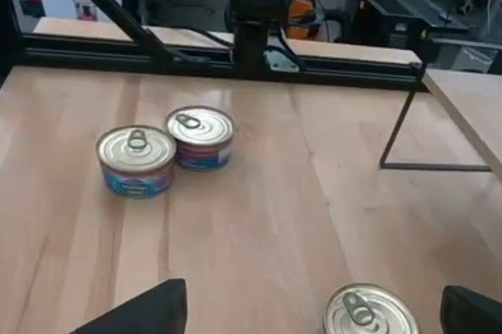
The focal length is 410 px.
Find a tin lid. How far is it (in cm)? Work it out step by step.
Location: (137, 147)
Endpoints: (97, 149), (174, 149)
Apparent size = 174 - 97 = 77 px
True size ≈ 8.2 cm
Distance from the camera = focal length · true size / apparent size = 410 · 8.2 / 77 = 43.7 cm
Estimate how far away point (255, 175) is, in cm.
52.9
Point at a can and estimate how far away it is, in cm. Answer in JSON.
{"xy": [370, 332], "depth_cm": 34.7}
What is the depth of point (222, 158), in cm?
52.1
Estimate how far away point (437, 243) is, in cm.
49.5
